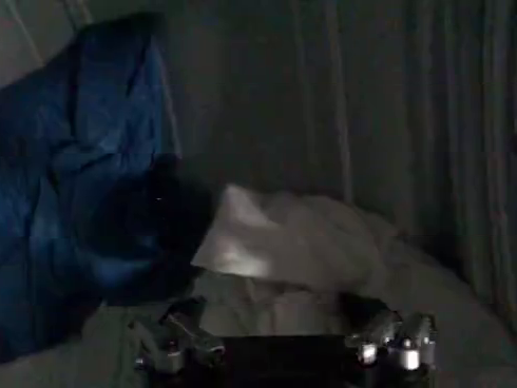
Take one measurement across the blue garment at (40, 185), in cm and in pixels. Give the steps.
Physical size ~ 23.7 cm
Endpoints: (10, 84), (81, 325)
Size in pixels = sqrt((81 - 10)**2 + (325 - 84)**2) = 251 px
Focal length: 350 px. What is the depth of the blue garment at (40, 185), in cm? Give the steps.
Distance from the camera = focal length * physical size / size in pixels = 350 * 23.7 / 251 = 33.0 cm
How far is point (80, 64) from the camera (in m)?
0.272
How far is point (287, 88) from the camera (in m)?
0.246
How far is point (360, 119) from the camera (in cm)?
23.4
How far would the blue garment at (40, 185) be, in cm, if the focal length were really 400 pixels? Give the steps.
Distance from the camera = focal length * physical size / size in pixels = 400 * 23.7 / 251 = 37.8 cm
